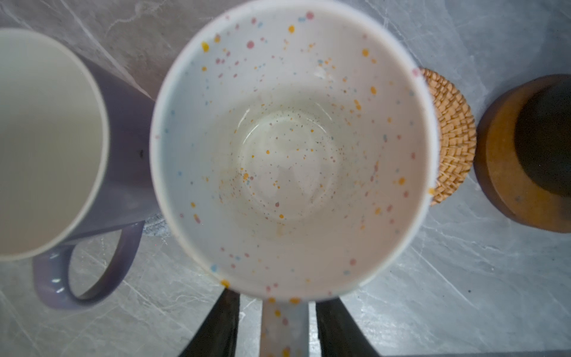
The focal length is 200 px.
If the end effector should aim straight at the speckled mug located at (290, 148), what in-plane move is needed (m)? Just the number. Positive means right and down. [0.008, -0.036]
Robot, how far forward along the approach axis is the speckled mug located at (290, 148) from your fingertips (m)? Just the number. 0.082
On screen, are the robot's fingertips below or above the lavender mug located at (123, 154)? below
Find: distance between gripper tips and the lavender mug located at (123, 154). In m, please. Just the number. 0.089
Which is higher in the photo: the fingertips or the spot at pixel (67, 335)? the fingertips
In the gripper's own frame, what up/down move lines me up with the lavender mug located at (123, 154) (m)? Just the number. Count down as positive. -0.057
